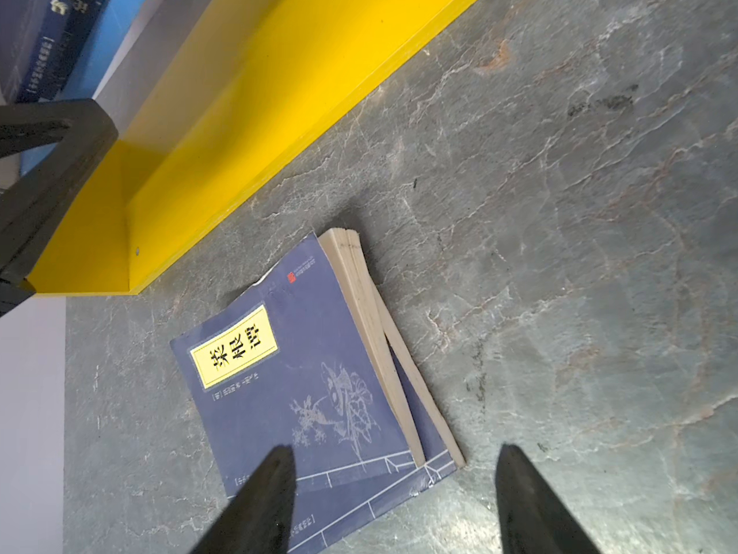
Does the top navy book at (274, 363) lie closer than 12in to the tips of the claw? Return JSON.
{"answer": true}
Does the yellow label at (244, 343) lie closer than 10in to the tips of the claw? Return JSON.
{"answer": true}
